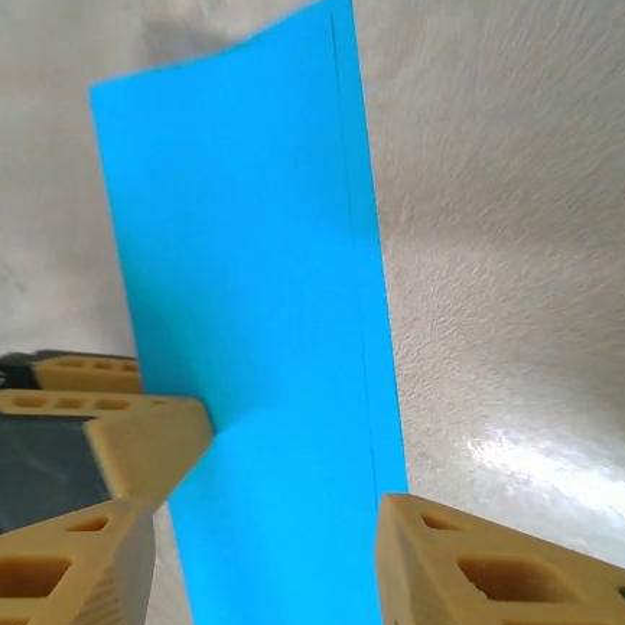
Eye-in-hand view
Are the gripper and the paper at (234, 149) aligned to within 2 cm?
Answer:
No.
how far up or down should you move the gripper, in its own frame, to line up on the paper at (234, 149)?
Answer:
Up: 4.5 cm.
